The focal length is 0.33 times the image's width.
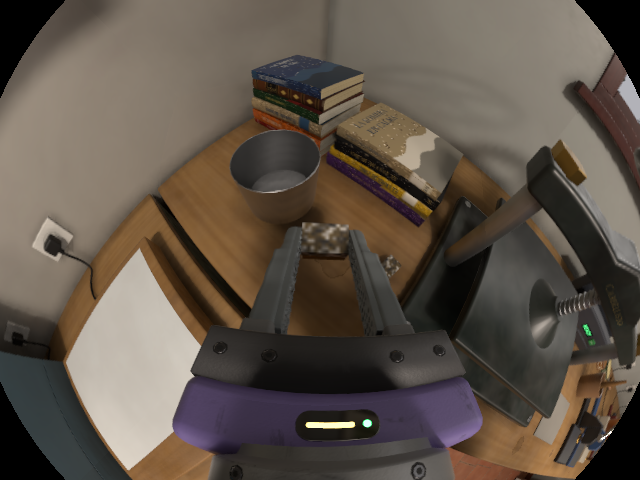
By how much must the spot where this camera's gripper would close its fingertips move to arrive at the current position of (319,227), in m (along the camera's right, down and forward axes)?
(-0.004, -0.008, -0.004)

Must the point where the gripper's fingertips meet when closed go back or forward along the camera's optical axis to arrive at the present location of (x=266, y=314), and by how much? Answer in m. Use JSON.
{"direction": "back", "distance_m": 0.089}

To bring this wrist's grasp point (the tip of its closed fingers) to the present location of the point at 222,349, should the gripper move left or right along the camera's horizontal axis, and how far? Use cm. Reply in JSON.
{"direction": "left", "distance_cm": 3.2}

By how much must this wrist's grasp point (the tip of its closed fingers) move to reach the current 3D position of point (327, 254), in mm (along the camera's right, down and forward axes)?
(2, 13, -9)

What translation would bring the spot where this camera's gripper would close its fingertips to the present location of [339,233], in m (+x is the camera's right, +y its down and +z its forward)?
(0.011, -0.003, -0.006)

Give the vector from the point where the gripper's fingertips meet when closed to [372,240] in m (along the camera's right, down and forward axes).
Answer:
(0.083, 0.003, 0.174)

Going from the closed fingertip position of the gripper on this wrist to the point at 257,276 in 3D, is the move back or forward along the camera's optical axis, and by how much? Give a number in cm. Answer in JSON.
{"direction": "forward", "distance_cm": 14.1}

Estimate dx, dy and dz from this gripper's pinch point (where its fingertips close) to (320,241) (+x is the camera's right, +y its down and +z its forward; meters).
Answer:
(-0.003, 0.003, -0.008)

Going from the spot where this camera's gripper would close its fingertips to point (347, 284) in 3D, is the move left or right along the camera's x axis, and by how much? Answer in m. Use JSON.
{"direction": "right", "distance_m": 0.037}

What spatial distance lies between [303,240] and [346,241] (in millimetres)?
33

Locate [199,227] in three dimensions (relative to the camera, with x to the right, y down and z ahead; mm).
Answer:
(-218, -23, 339)

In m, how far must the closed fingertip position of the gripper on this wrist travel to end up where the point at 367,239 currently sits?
0.19

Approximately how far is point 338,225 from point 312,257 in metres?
0.03

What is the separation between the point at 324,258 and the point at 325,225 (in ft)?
0.09

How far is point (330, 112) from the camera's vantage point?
34.3cm

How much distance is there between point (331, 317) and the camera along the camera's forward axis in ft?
0.95

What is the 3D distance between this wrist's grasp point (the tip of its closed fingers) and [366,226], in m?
0.20

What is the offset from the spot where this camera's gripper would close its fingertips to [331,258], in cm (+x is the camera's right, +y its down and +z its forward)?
(0.6, 1.7, 0.3)

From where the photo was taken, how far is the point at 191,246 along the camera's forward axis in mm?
412

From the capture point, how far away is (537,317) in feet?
0.58
